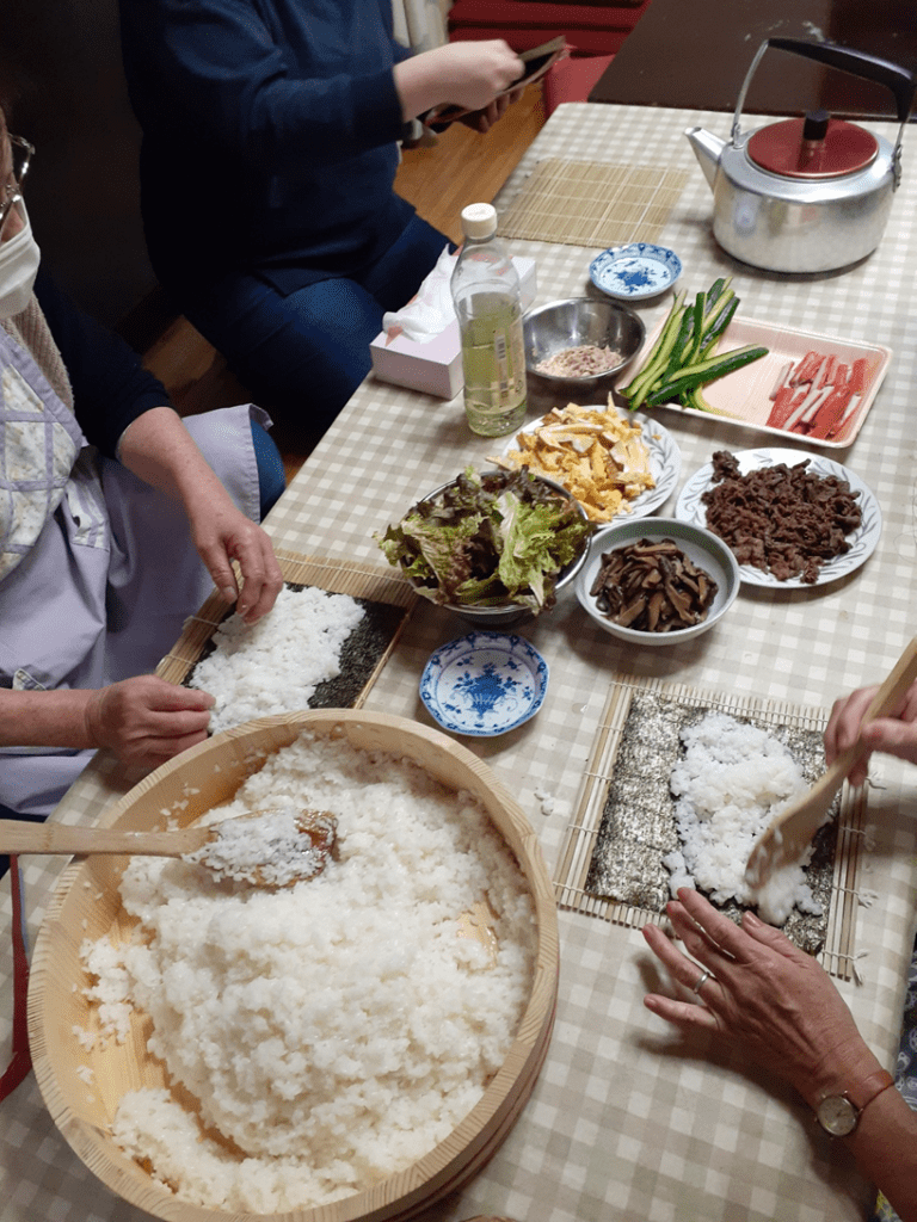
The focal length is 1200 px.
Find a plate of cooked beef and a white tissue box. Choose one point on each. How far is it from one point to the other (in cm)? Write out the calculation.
Plate of cooked beef: pixel (785, 514), depth ≈ 123.4 cm
White tissue box: pixel (437, 351), depth ≈ 143.6 cm
Difference in the image plane ≈ 42.0 cm
Depth difference = 143.6 − 123.4 = 20.2 cm
Total distance = √(difference in the image plane² + depth difference²) = √(42.0² + 20.2²) = 46.6 cm
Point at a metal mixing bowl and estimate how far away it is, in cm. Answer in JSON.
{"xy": [514, 608], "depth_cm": 114.9}
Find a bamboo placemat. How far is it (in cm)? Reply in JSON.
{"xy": [599, 788], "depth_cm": 107.8}
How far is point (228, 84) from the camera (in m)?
1.561
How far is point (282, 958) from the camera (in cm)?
91.5
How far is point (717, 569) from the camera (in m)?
1.197
